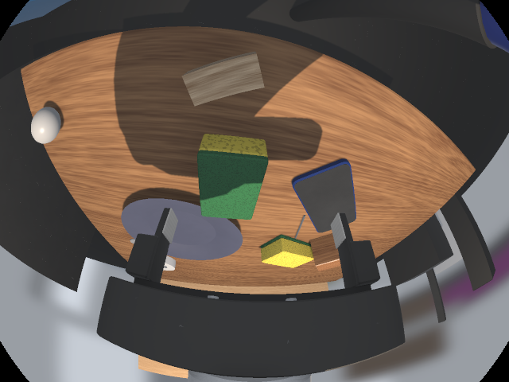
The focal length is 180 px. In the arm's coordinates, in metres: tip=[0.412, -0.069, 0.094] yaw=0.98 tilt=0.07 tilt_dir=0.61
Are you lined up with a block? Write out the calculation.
Block: at (223, 78)
Spot straight below the gripper: (251, 167)
Offset right in the picture ≈ -0.018 m
Offset up in the picture ≈ 0.068 m
Picture right, in the arm's axes = (cos(yaw), sin(yaw)) = (cos(0.98), sin(0.98)) = (0.557, 0.830)
Picture up, in the arm's axes = (-sin(yaw), cos(yaw)) = (-0.830, 0.557)
Move = offset right × picture right + offset up × picture up = -0.018 × (0.557, 0.830) + 0.068 × (-0.830, 0.557) = (-0.066, 0.023) m
Goal = tip + move = (0.412, -0.069) + (-0.066, 0.023) = (0.346, -0.046) m
Distance to move = √((-0.066)² + 0.023²) = 0.070 m
Lined up (within 0.02 m)? 0.070 ≥ 0.02, so no
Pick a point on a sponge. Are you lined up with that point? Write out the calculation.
Sponge: at (231, 175)
Spot straight below the gripper: (251, 167)
Offset right in the picture ≈ -0.017 m
Offset up in the picture ≈ -0.008 m
Picture right, in the arm's axes = (cos(yaw), sin(yaw)) = (cos(0.98), sin(0.98)) = (0.557, 0.830)
Picture up, in the arm's axes = (-sin(yaw), cos(yaw)) = (-0.830, 0.557)
Move = offset right × picture right + offset up × picture up = -0.017 × (0.557, 0.830) + (-0.008) × (-0.830, 0.557) = (-0.003, -0.019) m
Goal = tip + move = (0.412, -0.069) + (-0.003, -0.019) = (0.409, -0.088) m
Distance to move = √((-0.003)² + (-0.019)²) = 0.019 m
Lined up (within 0.02 m)? 0.019 < 0.02, so yes
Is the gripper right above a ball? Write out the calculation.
Ball: at (56, 128)
Spot straight below the gripper: (251, 167)
Offset right in the picture ≈ -0.204 m
Offset up in the picture ≈ 0.062 m
Picture right, in the arm's axes = (cos(yaw), sin(yaw)) = (cos(0.98), sin(0.98)) = (0.557, 0.830)
Picture up, in the arm's axes = (-sin(yaw), cos(yaw)) = (-0.830, 0.557)
Move = offset right × picture right + offset up × picture up = -0.204 × (0.557, 0.830) + 0.062 × (-0.830, 0.557) = (-0.165, -0.135) m
Goal = tip + move = (0.412, -0.069) + (-0.165, -0.135) = (0.247, -0.204) m
Distance to move = √((-0.165)² + (-0.135)²) = 0.213 m
Lined up (within 0.02 m)? 0.213 ≥ 0.02, so no
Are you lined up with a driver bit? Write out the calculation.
Driver bit: at (300, 226)
Spot straight below the gripper: (251, 167)
Offset right in the picture ≈ 0.078 m
Offset up in the picture ≈ -0.150 m
Picture right, in the arm's axes = (cos(yaw), sin(yaw)) = (cos(0.98), sin(0.98)) = (0.557, 0.830)
Picture up, in the arm's axes = (-sin(yaw), cos(yaw)) = (-0.830, 0.557)
Move = offset right × picture right + offset up × picture up = 0.078 × (0.557, 0.830) + (-0.150) × (-0.830, 0.557) = (0.168, -0.019) m
Goal = tip + move = (0.412, -0.069) + (0.168, -0.019) = (0.580, -0.088) m
Distance to move = √(0.168² + (-0.019)²) = 0.169 m
Lined up (within 0.02 m)? 0.169 ≥ 0.02, so no
